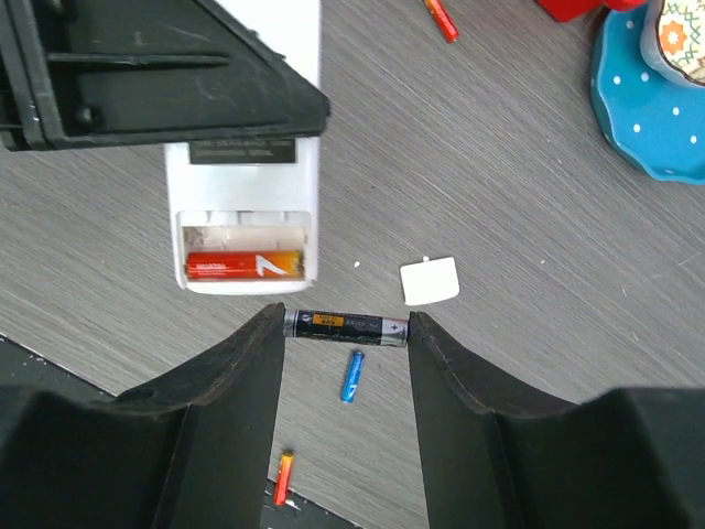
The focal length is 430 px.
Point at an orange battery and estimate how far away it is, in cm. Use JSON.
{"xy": [204, 265], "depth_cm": 16.0}
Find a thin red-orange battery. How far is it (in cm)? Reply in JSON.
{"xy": [288, 457], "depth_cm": 35.1}
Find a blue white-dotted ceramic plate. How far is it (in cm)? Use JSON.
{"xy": [650, 116], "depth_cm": 38.6}
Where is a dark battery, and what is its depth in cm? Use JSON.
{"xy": [364, 330], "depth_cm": 14.1}
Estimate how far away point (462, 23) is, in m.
0.352
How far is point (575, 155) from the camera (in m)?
0.385
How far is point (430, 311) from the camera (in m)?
0.371
